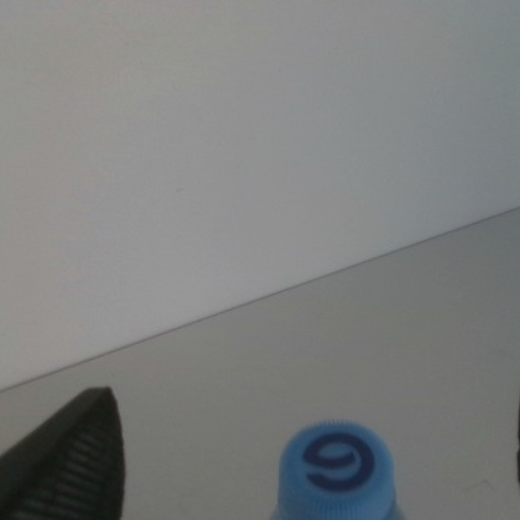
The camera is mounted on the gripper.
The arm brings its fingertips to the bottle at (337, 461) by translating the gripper 0.005 meters right, 0.043 meters down and 0.046 meters forward.
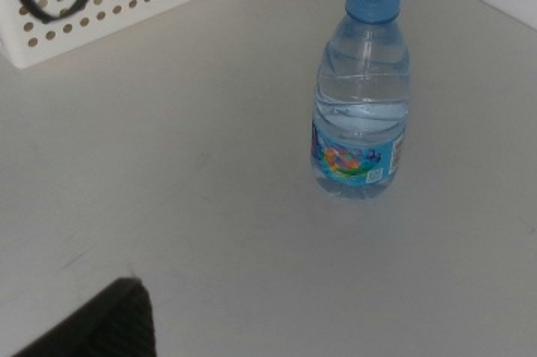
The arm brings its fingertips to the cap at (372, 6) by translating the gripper 0.021 meters right, 0.008 meters up and 0.297 meters forward.
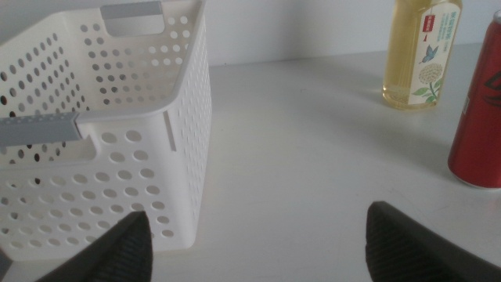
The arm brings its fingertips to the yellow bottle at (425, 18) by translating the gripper 0.182 meters right, 0.059 meters up and 0.298 meters forward.
